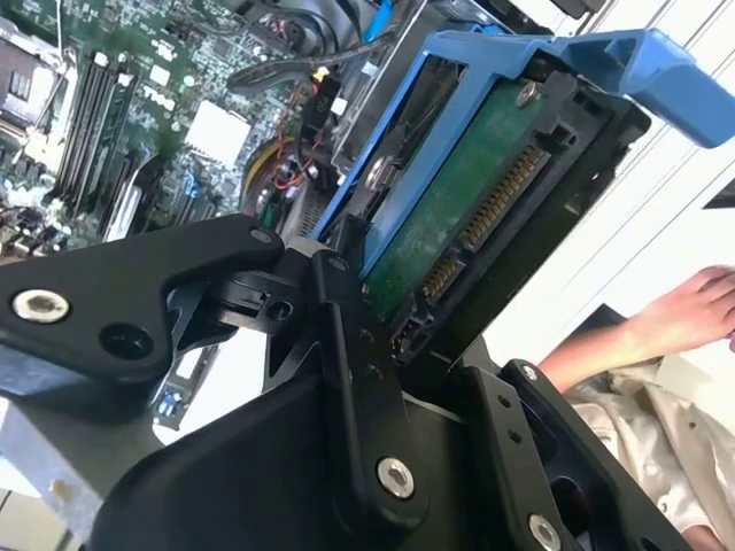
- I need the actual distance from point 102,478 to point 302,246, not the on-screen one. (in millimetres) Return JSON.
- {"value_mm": 74}
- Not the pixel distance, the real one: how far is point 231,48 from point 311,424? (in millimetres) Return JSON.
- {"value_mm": 371}
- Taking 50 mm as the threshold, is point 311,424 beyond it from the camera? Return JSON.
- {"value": true}
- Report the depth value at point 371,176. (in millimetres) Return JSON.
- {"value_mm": 167}
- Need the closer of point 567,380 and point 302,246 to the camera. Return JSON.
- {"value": "point 302,246"}
